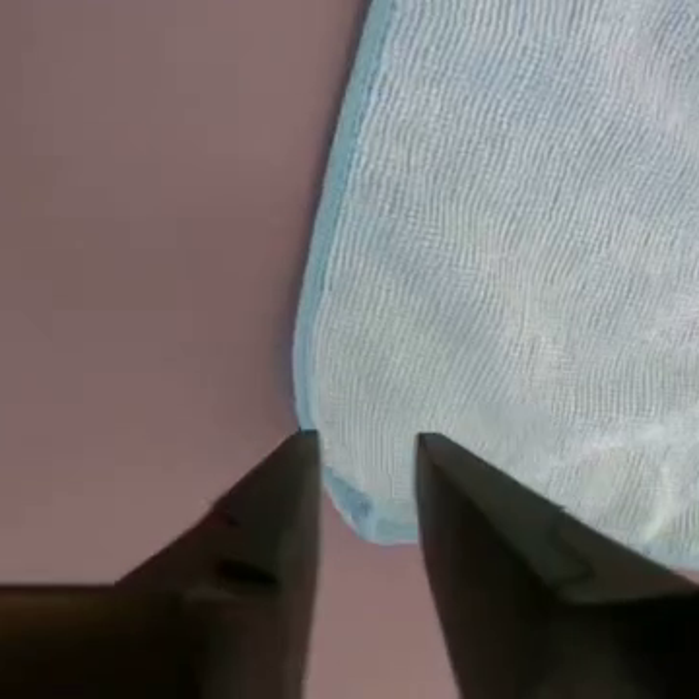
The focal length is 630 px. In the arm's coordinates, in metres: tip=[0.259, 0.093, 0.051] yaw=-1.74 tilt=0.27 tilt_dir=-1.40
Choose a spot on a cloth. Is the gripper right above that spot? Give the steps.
Cloth: pixel (614, 294)
Where the gripper would land: (270, 343)
Error right in the picture ≈ 0.117 m
Error up in the picture ≈ 0.010 m
Picture right, in the arm's axes = (cos(yaw), sin(yaw)) = (cos(-1.74), sin(-1.74)) = (-0.168, -0.986)
Picture up, in the arm's axes = (-sin(yaw), cos(yaw)) = (0.986, -0.168)
Move = error right · picture right + error up · picture up = 0.117 · (-0.168, -0.986) + 0.010 · (0.986, -0.168) = (-0.010, -0.117) m
New position = tip + move = (0.259, 0.093) + (-0.010, -0.117) = (0.249, -0.024) m
Distance to move = √((-0.010)² + (-0.117)²) = 0.117 m
Lined up (within 0.02 m)? 0.117 ≥ 0.02, so no
